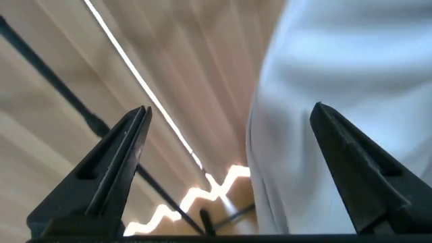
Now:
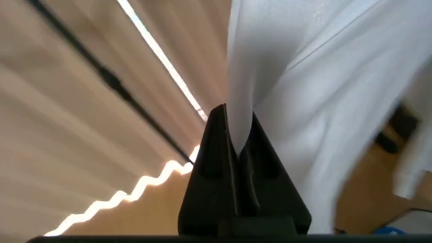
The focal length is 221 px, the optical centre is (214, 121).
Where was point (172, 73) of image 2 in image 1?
[166, 118]
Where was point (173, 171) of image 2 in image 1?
[164, 217]
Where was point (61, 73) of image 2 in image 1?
[57, 115]
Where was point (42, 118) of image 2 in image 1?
[32, 158]
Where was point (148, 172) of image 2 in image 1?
[137, 218]
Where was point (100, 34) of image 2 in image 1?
[98, 80]
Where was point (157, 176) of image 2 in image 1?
[146, 222]
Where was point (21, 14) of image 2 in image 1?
[26, 62]
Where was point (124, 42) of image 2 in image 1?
[121, 88]
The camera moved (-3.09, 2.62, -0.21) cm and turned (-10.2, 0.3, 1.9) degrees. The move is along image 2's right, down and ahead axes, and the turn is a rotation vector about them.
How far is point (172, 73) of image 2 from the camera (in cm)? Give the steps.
Same point in image 1: (166, 118)
Lens distortion: small
Corrected for the turn = (166, 118) rotated by (10.2, -0.3, -1.9) degrees = (163, 80)
Disparity in x = 163 − 172 = -9 px, too small to triangulate
Estimated depth ≈ 82.9 cm
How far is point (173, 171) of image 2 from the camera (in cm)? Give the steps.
Same point in image 1: (164, 217)
Lens distortion: small
Corrected for the turn = (164, 217) rotated by (10.2, -0.3, -1.9) degrees = (168, 175)
Disparity in x = 168 − 173 = -5 px, too small to triangulate
Estimated depth ≈ 127.2 cm
